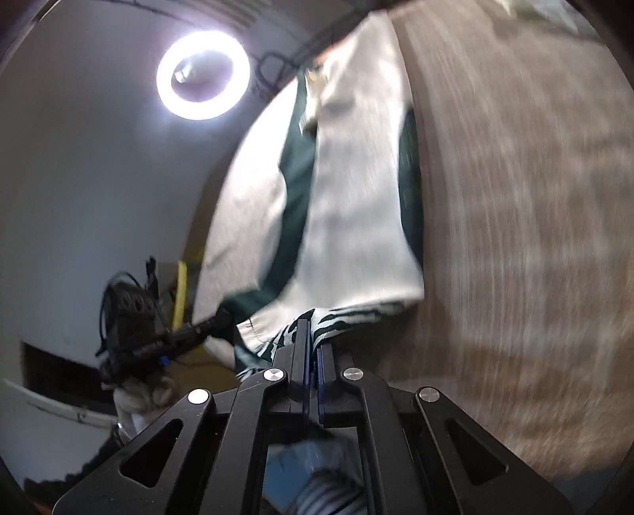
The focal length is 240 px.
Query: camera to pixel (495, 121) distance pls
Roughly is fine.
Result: Roughly 0.10 m from the viewpoint.
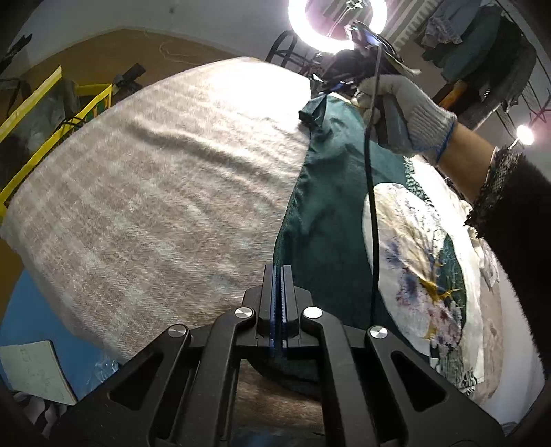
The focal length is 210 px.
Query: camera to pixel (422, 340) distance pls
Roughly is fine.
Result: Roughly 0.17 m from the viewpoint.
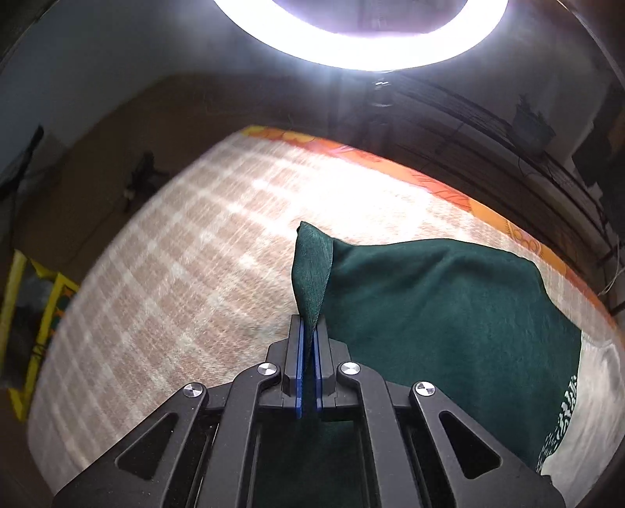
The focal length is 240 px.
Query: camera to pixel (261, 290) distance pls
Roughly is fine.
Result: Roughly 0.17 m from the viewpoint.
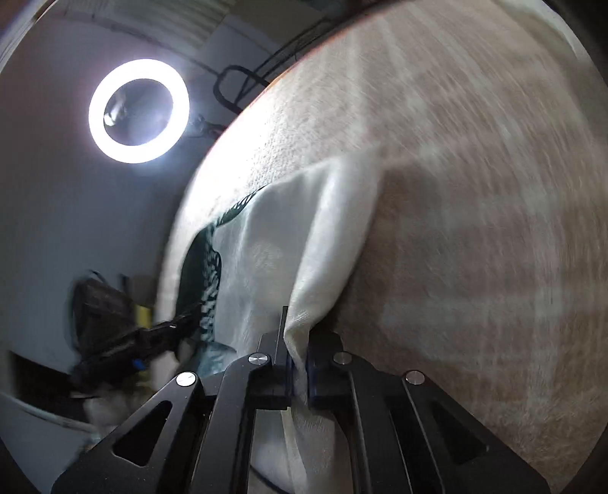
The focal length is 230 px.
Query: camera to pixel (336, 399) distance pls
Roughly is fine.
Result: Roughly 0.07 m from the viewpoint.
